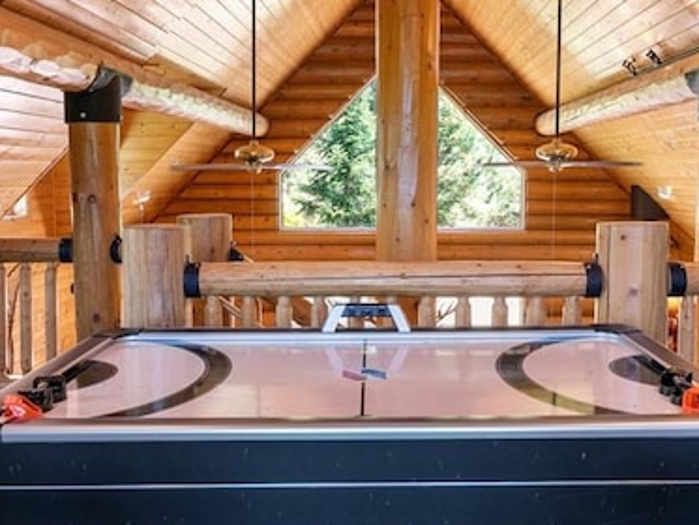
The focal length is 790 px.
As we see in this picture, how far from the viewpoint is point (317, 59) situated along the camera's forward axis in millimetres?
8943

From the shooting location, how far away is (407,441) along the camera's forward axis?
1431mm

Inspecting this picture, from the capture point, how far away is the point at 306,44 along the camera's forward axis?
8.24m

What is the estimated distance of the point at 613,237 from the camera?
2.52 metres

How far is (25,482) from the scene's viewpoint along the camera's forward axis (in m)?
1.48

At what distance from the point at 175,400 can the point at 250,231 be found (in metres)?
7.93

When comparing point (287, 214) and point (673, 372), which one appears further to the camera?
point (287, 214)

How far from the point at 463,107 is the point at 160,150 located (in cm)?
362

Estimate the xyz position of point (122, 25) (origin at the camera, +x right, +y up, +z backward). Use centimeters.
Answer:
(-120, 126, -432)

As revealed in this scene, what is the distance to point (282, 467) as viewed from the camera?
4.74 ft

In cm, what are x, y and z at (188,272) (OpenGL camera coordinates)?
(-52, -3, -258)

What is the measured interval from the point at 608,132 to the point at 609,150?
0.71 meters

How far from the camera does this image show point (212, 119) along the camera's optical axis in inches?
257

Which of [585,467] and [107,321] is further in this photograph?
[107,321]

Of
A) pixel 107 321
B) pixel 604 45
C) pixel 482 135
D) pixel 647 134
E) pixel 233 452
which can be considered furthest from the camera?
pixel 482 135

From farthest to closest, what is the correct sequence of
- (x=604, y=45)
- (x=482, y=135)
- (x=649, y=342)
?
(x=482, y=135) → (x=604, y=45) → (x=649, y=342)

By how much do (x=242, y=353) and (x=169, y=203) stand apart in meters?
7.54

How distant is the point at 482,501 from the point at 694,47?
13.0 ft

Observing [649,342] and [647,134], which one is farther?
[647,134]

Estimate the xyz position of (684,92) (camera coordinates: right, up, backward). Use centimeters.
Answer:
(196, 99, -459)

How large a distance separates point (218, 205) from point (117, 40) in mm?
5017

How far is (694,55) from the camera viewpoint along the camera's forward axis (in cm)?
441

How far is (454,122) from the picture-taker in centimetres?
927
